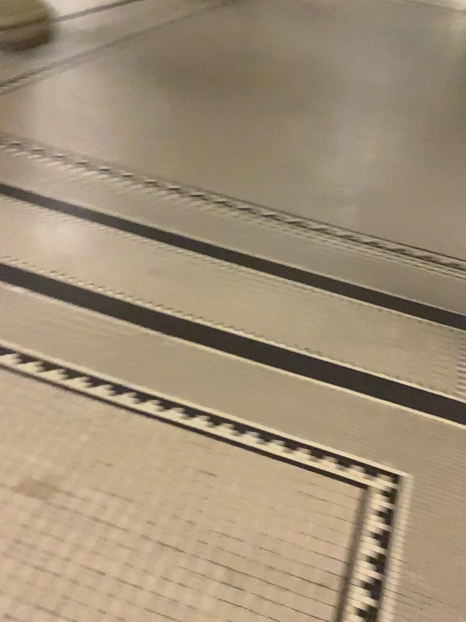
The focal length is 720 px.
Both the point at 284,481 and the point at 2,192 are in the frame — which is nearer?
the point at 284,481

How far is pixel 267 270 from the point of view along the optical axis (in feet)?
9.72

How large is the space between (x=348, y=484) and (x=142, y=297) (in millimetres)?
1070

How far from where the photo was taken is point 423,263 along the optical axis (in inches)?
127

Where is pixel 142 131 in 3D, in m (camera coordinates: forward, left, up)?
(4.13, 0.52, 1.03)

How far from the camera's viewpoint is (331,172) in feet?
13.3

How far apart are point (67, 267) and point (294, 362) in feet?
3.17

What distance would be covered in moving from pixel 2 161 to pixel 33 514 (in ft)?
7.37

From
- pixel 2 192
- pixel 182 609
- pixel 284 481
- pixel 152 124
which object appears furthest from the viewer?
pixel 152 124

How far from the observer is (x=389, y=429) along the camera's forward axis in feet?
7.26

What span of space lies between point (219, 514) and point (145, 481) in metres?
0.22

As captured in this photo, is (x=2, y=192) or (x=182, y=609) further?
(x=2, y=192)

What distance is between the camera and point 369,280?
119 inches

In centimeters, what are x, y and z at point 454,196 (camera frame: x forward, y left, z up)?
(404, -125, 65)

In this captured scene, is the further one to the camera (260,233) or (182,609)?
(260,233)

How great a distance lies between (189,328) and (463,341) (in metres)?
1.05

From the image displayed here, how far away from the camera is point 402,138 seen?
4776 millimetres

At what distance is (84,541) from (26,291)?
1.15 meters

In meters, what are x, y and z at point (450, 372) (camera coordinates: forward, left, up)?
(2.53, -0.77, -0.22)

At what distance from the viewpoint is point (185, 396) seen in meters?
2.22

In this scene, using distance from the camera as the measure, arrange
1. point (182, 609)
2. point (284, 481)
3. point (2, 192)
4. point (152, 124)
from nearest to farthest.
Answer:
point (182, 609)
point (284, 481)
point (2, 192)
point (152, 124)

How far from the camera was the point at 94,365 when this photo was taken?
2289mm

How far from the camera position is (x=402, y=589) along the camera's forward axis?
5.66ft
